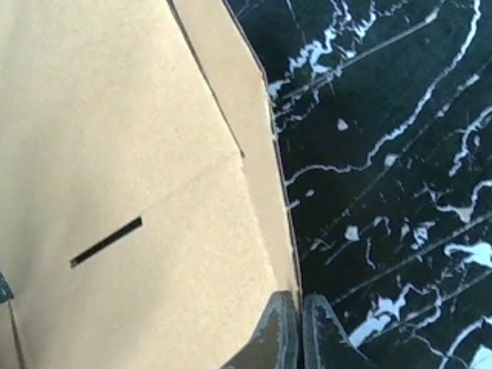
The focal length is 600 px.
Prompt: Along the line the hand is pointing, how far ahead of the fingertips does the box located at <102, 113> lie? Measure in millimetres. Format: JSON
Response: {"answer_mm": 119}

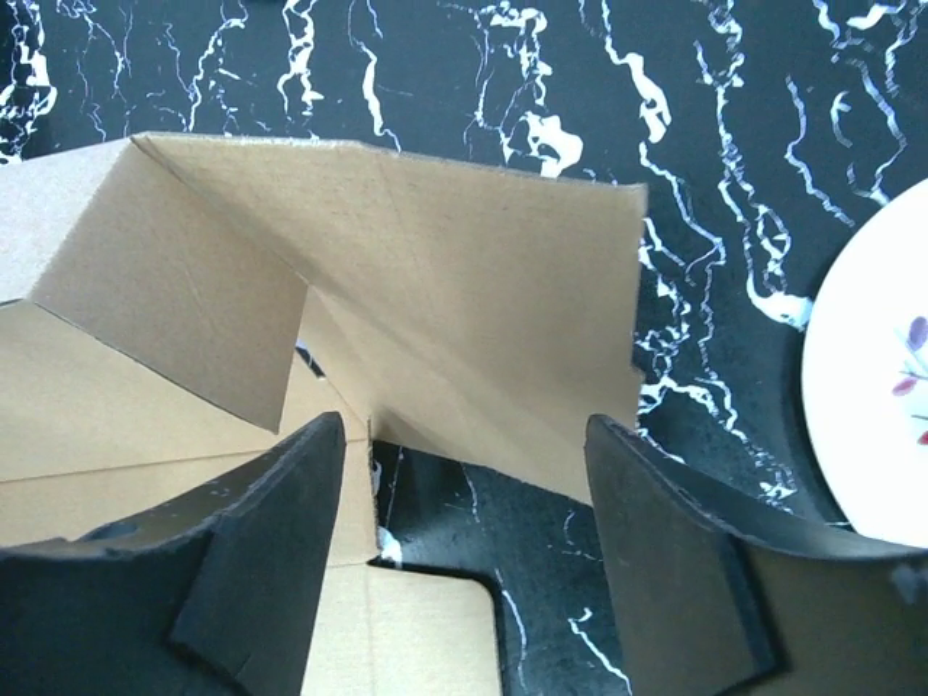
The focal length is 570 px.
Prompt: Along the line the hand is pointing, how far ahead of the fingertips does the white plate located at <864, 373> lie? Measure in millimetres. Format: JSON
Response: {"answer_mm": 63}

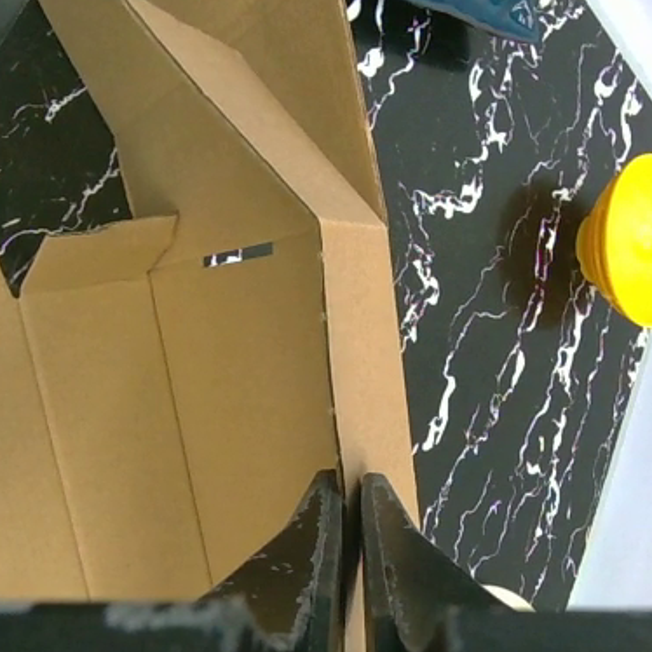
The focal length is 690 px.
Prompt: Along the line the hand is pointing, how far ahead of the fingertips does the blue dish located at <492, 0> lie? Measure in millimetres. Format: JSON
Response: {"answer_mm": 378}

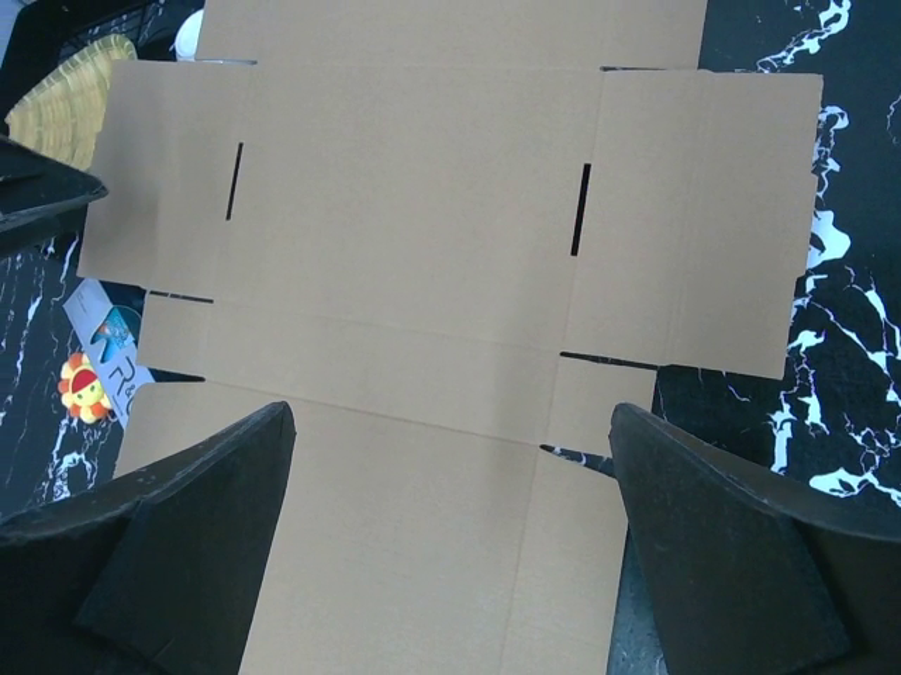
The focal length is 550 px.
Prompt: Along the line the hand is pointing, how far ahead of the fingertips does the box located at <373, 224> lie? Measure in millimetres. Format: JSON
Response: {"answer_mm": 227}

